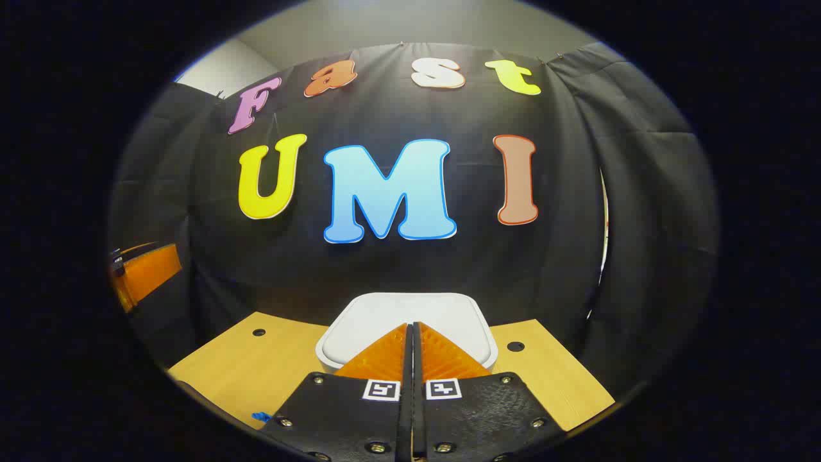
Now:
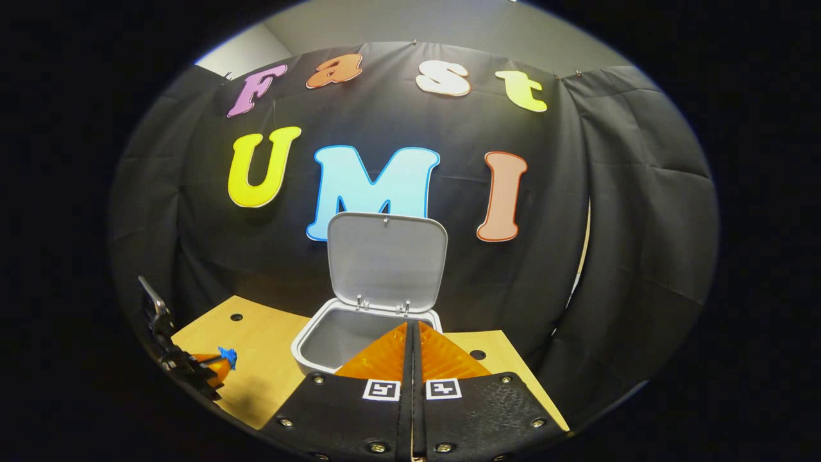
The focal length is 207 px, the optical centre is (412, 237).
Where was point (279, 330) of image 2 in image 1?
[304, 341]
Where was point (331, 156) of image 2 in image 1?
[341, 157]
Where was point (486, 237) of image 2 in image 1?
[508, 221]
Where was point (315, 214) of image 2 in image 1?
[331, 217]
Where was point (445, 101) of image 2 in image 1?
[444, 93]
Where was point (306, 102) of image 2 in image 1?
[307, 110]
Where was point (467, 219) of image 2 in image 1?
[486, 204]
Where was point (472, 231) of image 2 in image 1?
[493, 216]
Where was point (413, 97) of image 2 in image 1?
[412, 93]
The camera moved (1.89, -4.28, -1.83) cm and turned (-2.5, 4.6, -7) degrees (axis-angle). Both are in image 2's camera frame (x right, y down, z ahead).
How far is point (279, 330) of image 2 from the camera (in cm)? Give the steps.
Same point in image 1: (304, 341)
Lens distortion: too large to triangulate
Depth by eye ≈ 51.4 cm
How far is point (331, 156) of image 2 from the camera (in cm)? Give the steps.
Same point in image 1: (341, 157)
Lens distortion: too large to triangulate
Depth by eye ≈ 48.9 cm
